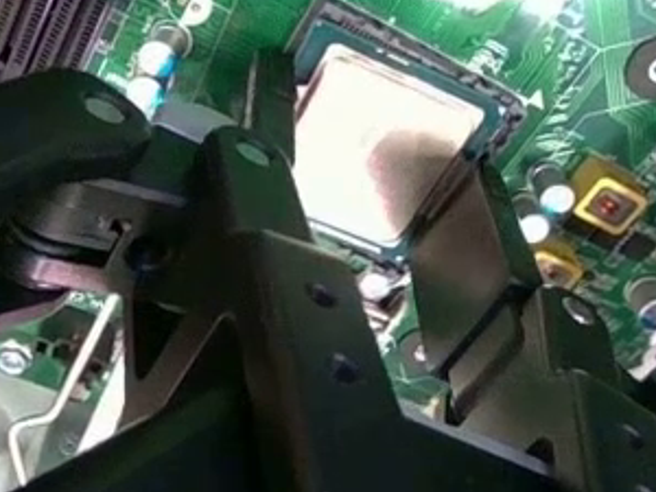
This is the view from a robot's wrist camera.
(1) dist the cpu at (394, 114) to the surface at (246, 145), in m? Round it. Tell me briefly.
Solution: Roughly 0.04 m.
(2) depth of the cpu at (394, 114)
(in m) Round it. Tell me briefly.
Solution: About 0.15 m.
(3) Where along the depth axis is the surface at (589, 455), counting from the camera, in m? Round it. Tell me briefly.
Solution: 0.09 m from the camera.
